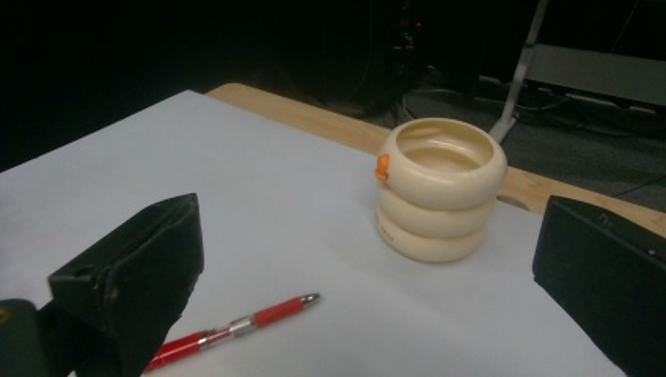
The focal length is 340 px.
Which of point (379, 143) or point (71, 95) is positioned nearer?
point (379, 143)

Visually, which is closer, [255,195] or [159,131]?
[255,195]

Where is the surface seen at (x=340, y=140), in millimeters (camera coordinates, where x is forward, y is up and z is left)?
(506, 70, -11)

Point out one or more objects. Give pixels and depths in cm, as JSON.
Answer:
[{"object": "pen", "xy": [237, 325], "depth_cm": 25.9}, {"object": "holder", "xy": [440, 189], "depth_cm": 25.1}]

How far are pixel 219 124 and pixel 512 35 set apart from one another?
139.8cm

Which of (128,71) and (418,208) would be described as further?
(128,71)

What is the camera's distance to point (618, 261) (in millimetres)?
67

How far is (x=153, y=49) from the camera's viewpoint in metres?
1.112

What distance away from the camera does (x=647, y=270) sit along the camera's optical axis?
0.062m

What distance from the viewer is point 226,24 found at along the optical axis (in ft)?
4.492

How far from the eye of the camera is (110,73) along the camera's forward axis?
1006 millimetres

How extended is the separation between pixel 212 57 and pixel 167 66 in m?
0.222

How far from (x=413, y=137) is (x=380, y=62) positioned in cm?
135.4

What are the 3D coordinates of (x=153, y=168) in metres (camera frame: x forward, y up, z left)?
(0.436, 0.025, 0.230)

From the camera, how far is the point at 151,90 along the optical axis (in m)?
1.132

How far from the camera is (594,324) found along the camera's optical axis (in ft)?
0.237

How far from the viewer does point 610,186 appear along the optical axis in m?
1.306

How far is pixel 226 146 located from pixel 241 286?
231mm
